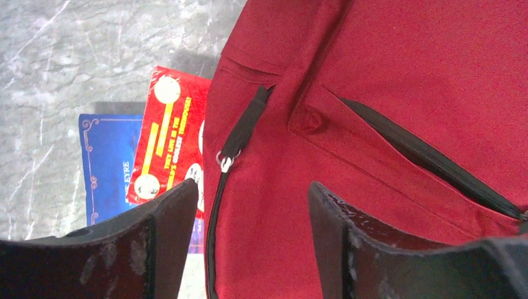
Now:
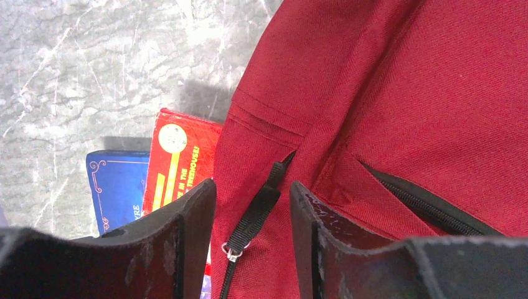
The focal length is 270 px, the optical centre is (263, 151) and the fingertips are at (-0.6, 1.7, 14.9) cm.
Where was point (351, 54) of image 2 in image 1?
[316, 15]
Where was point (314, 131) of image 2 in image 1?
[289, 70]
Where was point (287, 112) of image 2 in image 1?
[267, 60]
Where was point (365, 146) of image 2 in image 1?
[329, 78]
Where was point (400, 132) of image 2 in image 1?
[354, 70]
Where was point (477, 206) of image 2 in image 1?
[412, 124]
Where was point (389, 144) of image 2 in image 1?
[347, 78]
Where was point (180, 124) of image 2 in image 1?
[174, 78]
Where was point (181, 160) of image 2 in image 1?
[174, 109]
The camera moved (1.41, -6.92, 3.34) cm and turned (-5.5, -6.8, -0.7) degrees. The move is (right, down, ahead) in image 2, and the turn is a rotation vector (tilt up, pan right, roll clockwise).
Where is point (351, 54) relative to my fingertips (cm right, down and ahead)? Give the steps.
Same point in image 1: (316, 15)
Lens distortion: small
With the camera's turn undone = (316, 15) rotated by (5.5, 6.8, 0.7) degrees = (356, -24)
Parallax in y = -24 - 54 = -78 px
Pixels from centre = -24 - 151 = -175 px
Depth = (focal length · move down - pixels from centre · move ahead) / parallax = (270 · (-6.92) - (-175) · 3.34) / (-78) = (-1868.4 - (-584.5)) / (-78) = -1283.9 / (-78) = 16.5 cm
Right of the camera = (x - centre x) · depth / focal length = (351 - 263) · 16.5 / 270 = 5.4 cm
Down from the camera = (y - centre y) · depth / focal length = (54 - 151) · 16.5 / 270 = -5.9 cm
From the fingertips = (right, down, depth) - fingertips = (5.4, -5.9, 16.5) - (-0.6, 1.7, 14.9) = (6.0, -7.6, 1.6) cm
Would closing now pinch that exact spot? no
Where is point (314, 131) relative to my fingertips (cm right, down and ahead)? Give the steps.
Same point in image 1: (289, 70)
Lens distortion: small
With the camera's turn undone = (289, 70) rotated by (5.5, 6.8, 0.7) degrees = (325, 39)
Parallax in y = 39 - 131 = -92 px
Pixels from centre = 39 - 151 = -112 px
Depth = (focal length · move down - pixels from centre · move ahead) / parallax = (270 · (-6.92) - (-112) · 3.34) / (-92) = (-1868.4 - (-374.08)) / (-92) = -1494.32 / (-92) = 16.2 cm
Right of the camera = (x - centre x) · depth / focal length = (314 - 263) · 16.2 / 270 = 3.1 cm
Down from the camera = (y - centre y) · depth / focal length = (131 - 151) · 16.2 / 270 = -1.2 cm
From the fingertips = (right, down, depth) - fingertips = (3.1, -1.2, 16.2) - (-0.6, 1.7, 14.9) = (3.7, -2.9, 1.3) cm
Would closing now pinch that exact spot? no
